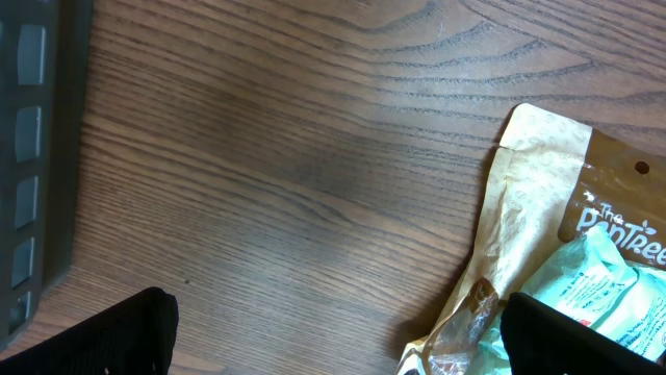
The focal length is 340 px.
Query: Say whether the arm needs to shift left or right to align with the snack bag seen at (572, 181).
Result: My answer: right.
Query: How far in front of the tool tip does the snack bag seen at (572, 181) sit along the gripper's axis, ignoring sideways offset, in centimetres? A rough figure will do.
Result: Still 10 centimetres.
